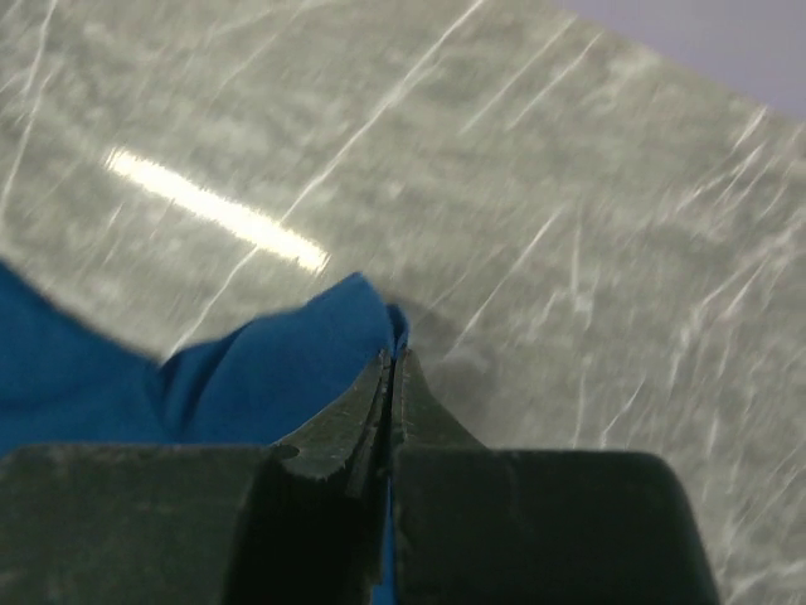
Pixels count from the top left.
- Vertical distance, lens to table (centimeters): 27
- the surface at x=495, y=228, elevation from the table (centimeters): 0
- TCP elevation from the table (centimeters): 12
